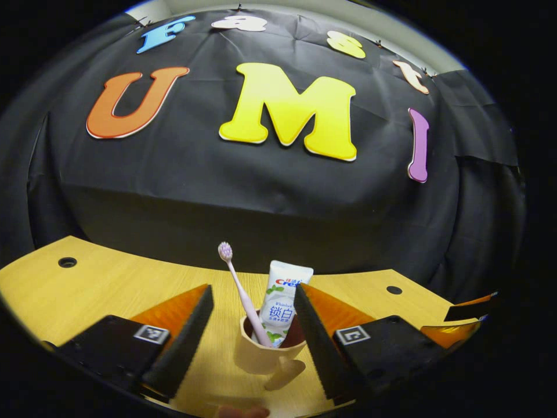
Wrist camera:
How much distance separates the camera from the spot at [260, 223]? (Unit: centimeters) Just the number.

43.1

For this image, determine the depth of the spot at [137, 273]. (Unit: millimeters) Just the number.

300

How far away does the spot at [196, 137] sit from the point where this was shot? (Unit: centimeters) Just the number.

37.3

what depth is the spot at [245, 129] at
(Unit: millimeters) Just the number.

391

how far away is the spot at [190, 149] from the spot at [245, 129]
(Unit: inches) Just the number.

5.4

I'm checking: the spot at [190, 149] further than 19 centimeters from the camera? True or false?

true

